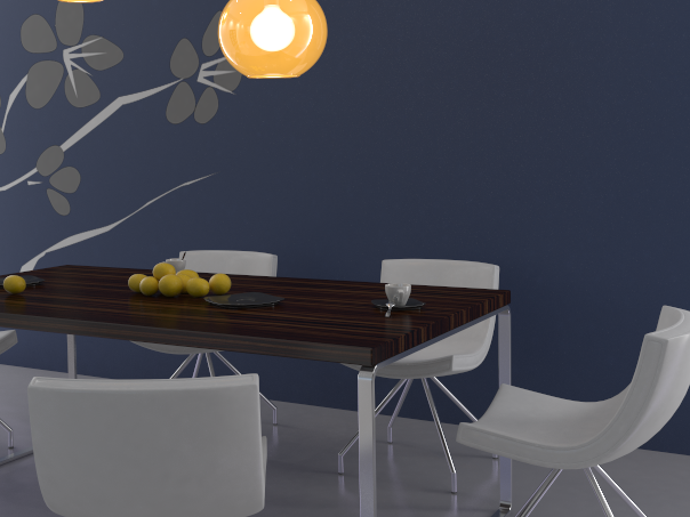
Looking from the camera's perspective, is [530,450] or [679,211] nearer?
[530,450]

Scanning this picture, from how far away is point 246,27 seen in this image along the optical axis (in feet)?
10.2

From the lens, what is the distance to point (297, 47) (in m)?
3.14

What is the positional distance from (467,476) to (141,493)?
6.90 ft

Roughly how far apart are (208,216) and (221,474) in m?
3.18

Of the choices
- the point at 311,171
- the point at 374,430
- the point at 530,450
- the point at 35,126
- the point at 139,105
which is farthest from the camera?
the point at 35,126

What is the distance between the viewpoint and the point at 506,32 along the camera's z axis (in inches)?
176

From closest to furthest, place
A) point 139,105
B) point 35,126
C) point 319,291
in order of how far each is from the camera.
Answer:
1. point 319,291
2. point 139,105
3. point 35,126

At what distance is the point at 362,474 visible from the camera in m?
2.64

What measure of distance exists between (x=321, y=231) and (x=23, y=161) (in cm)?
203

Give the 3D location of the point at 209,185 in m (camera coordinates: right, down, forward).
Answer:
(-0.71, -0.38, 5.27)

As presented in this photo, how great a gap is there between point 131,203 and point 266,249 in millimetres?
895

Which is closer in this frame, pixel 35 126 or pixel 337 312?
pixel 337 312

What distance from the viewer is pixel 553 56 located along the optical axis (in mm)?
4397

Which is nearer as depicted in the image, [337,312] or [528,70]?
[337,312]

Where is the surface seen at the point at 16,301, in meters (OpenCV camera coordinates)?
(-1.13, 0.15, 3.41)

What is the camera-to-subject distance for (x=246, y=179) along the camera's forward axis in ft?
16.9

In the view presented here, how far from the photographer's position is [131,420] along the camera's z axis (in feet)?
6.94

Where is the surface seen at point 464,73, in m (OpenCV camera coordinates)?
(0.54, -0.83, 4.58)

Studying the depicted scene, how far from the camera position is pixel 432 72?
4.65 meters

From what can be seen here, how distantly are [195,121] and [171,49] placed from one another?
16.3 inches

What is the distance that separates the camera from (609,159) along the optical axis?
4343 mm

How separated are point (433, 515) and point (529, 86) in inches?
74.9
